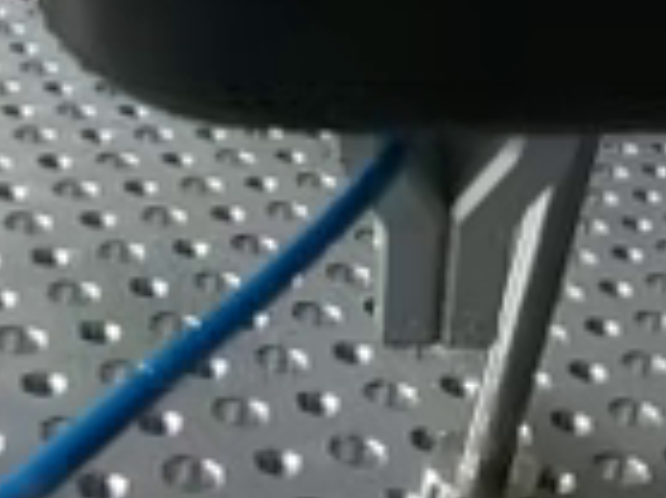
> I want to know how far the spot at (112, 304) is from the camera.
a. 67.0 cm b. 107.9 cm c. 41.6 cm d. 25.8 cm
d. 25.8 cm
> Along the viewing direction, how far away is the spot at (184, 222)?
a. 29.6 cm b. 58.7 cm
a. 29.6 cm
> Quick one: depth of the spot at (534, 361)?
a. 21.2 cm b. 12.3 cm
a. 21.2 cm
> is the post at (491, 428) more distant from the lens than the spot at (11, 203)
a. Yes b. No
b. No
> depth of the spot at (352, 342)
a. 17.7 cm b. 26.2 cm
b. 26.2 cm
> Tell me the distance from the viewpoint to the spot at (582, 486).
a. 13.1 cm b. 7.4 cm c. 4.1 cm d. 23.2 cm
d. 23.2 cm
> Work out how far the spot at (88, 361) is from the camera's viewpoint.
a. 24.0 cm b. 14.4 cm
a. 24.0 cm
